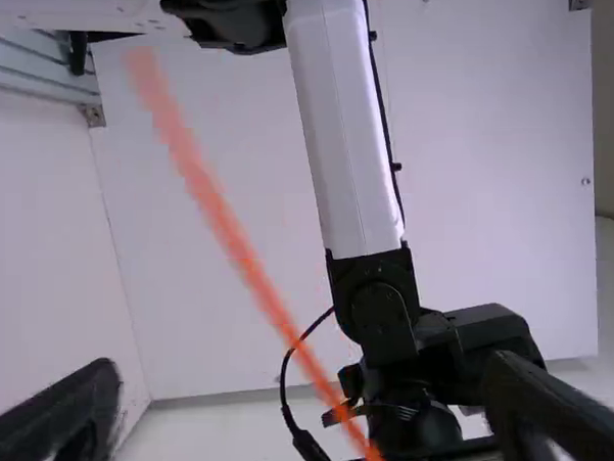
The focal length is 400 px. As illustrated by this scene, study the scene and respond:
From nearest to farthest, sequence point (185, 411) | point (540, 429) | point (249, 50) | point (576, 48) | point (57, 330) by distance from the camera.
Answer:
1. point (540, 429)
2. point (249, 50)
3. point (57, 330)
4. point (576, 48)
5. point (185, 411)

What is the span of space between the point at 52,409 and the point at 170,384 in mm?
934

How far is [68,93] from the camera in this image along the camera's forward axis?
0.691 metres

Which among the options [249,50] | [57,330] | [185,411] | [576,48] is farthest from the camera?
[185,411]

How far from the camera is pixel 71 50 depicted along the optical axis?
0.701m

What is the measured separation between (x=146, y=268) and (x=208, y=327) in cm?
18.5

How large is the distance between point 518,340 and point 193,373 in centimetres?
77.6

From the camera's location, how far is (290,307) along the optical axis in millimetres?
861

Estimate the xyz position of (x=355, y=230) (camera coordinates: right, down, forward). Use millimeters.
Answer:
(32, 0, 268)

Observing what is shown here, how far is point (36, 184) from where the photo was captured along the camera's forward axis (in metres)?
0.631

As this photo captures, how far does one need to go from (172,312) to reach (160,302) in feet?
0.108

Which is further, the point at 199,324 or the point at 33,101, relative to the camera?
the point at 199,324

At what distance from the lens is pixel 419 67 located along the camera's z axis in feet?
2.530

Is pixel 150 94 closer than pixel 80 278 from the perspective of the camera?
No

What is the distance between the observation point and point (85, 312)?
71.6 cm

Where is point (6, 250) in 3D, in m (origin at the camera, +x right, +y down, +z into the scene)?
(-0.427, 0.029, 0.557)

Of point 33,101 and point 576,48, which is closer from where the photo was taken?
point 33,101

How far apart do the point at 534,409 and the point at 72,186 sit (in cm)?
81.2

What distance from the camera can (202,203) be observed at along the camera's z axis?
0.823m

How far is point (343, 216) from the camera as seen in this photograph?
269 millimetres

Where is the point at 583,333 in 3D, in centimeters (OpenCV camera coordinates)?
(59.8, 22.3, 86.5)

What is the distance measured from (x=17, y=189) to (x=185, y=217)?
30.2 cm

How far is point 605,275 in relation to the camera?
1.208 m
